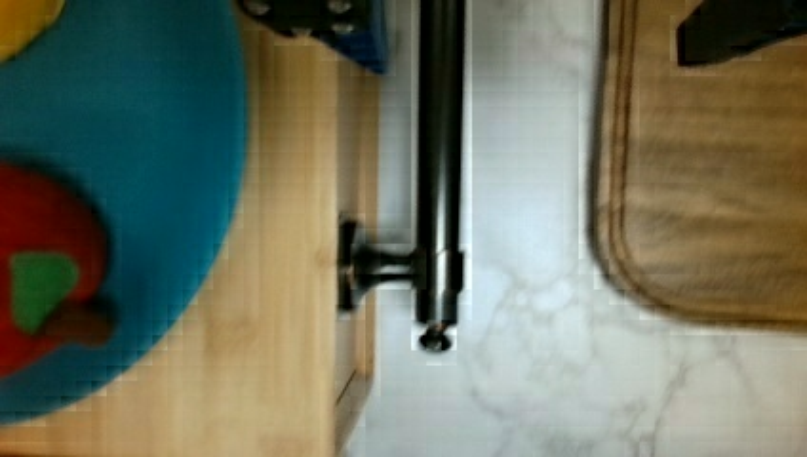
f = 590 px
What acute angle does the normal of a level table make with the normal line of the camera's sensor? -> Around 6°.
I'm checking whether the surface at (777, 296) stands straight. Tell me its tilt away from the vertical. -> Around 89°.
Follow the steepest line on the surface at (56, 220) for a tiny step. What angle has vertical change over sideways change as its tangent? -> Around 90°.
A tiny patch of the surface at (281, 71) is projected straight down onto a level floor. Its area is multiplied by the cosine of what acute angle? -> Around 0°.
